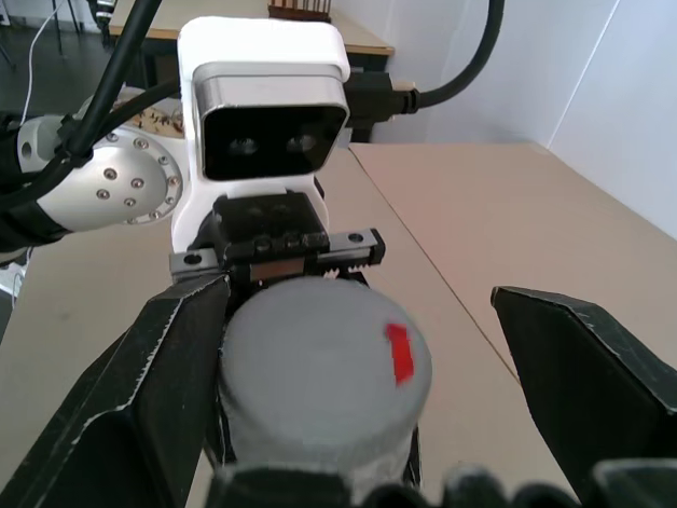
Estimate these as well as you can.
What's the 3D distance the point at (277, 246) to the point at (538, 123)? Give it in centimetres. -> 86.0
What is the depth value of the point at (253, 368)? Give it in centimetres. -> 8.9
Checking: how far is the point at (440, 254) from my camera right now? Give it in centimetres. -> 49.7
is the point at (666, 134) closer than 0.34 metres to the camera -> no
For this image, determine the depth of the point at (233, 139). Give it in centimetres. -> 11.8
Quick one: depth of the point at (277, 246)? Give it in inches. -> 5.4
